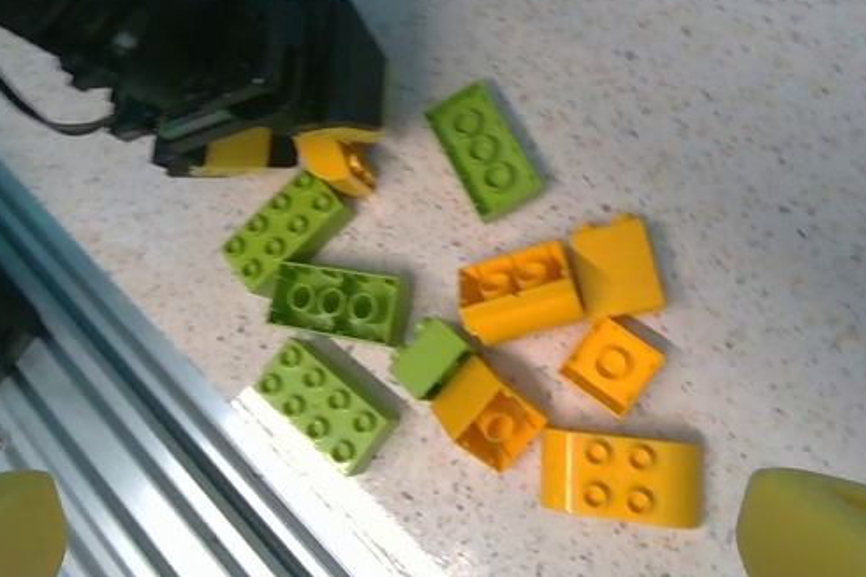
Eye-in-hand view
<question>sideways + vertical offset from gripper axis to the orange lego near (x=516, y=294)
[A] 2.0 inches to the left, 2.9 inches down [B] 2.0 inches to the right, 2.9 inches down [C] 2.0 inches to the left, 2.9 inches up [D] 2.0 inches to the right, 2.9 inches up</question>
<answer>B</answer>
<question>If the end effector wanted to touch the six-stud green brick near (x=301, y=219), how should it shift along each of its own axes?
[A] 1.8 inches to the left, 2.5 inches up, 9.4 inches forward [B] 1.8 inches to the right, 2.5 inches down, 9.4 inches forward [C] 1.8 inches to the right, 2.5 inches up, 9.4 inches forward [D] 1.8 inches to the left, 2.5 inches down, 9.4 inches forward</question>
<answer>D</answer>
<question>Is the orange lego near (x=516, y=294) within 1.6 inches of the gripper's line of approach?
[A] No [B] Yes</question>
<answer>A</answer>
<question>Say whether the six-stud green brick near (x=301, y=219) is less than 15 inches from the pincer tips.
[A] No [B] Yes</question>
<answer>B</answer>
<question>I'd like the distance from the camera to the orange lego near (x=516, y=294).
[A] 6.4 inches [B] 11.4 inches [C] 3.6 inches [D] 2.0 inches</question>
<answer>B</answer>
